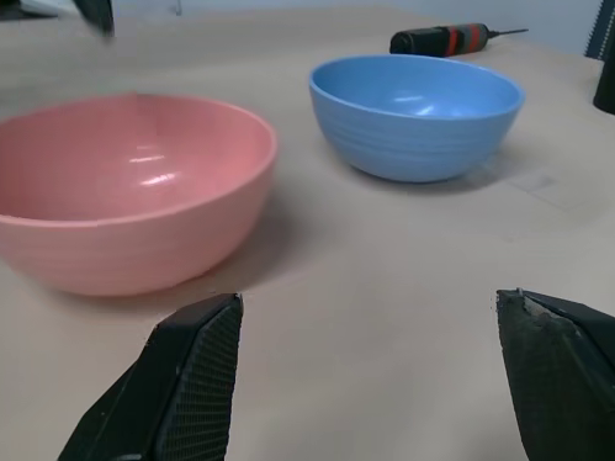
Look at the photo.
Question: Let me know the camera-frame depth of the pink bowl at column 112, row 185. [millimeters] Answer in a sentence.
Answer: From the viewpoint of this photo, the pink bowl at column 112, row 185 is 270mm away.

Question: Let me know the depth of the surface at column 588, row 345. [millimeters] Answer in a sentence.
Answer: From the viewpoint of this photo, the surface at column 588, row 345 is 67mm away.

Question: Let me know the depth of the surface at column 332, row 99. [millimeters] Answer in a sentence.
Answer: From the viewpoint of this photo, the surface at column 332, row 99 is 269mm away.

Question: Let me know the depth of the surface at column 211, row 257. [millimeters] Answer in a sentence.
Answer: From the viewpoint of this photo, the surface at column 211, row 257 is 200mm away.

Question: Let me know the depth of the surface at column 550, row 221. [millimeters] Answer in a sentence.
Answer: From the viewpoint of this photo, the surface at column 550, row 221 is 282mm away.

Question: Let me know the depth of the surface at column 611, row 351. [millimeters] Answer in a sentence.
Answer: From the viewpoint of this photo, the surface at column 611, row 351 is 65mm away.

